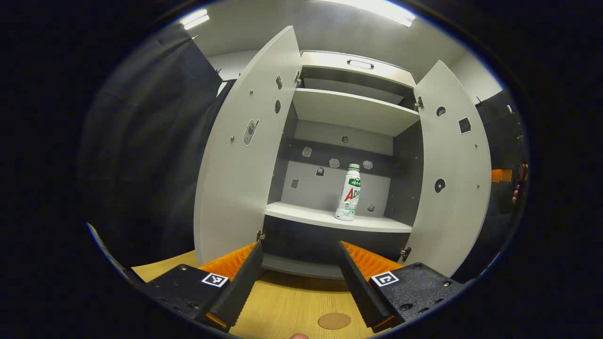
**Question:** Using depth, how far is the bottle at (349, 199) from the cabinet at (353, 110)? Measure in centimetres.
**Answer:** roughly 37.6 cm

**Question:** I wonder if the cabinet at (353, 110) is further away from the camera than the bottle at (349, 199). Reply YES or NO.
**Answer:** YES

**Question:** Checking: how far is the surface at (266, 65) from my camera right now? Measure in centimetres.
**Answer:** roughly 22.2 cm

**Question:** Please compare the surface at (238, 197) and the surface at (382, 89) and say which is nearer to the camera.
**Answer:** the surface at (238, 197)

**Question:** Depth check: which is nearer the camera, the surface at (286, 140) or the surface at (291, 189)?
**Answer:** the surface at (286, 140)

**Question:** The surface at (334, 180) and the surface at (404, 111): which one is nearer to the camera?
**Answer:** the surface at (404, 111)

